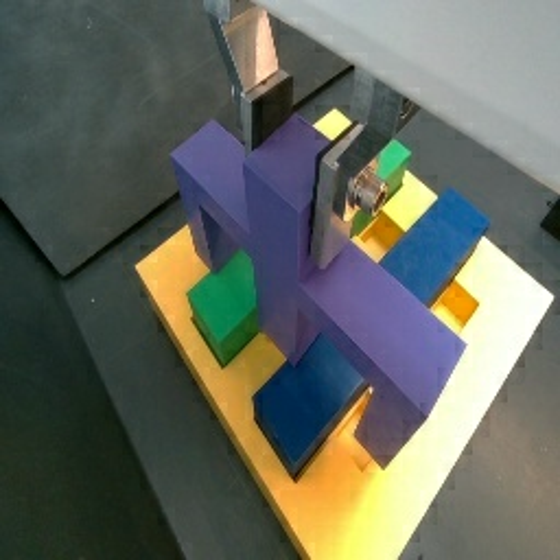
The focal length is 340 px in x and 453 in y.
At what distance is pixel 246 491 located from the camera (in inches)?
9.83

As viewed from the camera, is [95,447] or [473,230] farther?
[473,230]

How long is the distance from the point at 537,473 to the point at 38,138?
1.506ft

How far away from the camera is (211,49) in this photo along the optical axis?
0.371 m

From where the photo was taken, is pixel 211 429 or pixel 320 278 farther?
pixel 211 429

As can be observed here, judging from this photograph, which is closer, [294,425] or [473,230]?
[294,425]

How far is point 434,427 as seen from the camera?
216 mm

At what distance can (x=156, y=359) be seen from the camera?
29.4cm

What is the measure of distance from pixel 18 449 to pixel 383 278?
7.31 inches

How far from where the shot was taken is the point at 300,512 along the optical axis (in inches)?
7.69

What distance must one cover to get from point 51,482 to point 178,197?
24.8 cm

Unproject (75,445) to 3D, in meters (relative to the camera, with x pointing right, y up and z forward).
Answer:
(-0.122, -0.075, 0.209)

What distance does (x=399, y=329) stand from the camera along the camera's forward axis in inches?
5.42

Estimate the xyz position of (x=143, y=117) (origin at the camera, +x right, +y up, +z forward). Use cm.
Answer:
(-13.1, 12.5, 34.4)

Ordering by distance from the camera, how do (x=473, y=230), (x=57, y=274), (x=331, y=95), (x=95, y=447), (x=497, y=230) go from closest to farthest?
(x=95, y=447), (x=473, y=230), (x=57, y=274), (x=497, y=230), (x=331, y=95)

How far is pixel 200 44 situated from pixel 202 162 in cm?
23.6

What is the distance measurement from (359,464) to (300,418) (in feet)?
0.246

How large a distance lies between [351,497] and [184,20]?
0.365m

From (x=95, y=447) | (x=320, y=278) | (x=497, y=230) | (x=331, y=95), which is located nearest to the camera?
(x=320, y=278)

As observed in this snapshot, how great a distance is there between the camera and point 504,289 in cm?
25.9

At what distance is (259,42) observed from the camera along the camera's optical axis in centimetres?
12.7

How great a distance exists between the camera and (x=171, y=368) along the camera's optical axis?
29.0 cm

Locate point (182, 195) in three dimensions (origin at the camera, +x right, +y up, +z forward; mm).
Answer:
(-54, 38, 202)
